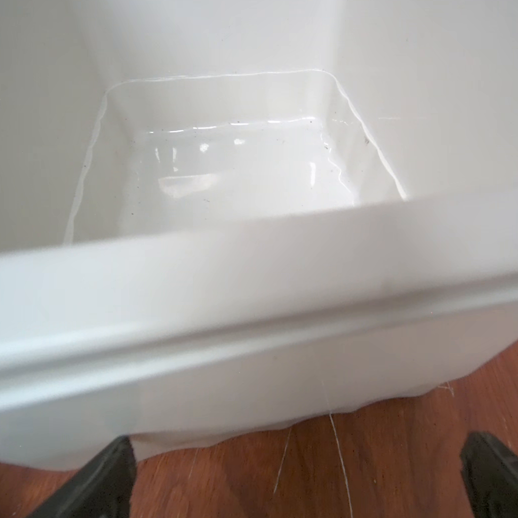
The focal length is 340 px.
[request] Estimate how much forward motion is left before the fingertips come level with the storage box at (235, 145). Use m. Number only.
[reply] 0.227
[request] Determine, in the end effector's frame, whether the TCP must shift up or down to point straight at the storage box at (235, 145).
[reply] up
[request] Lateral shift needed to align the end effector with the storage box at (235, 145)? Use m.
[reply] left 0.062
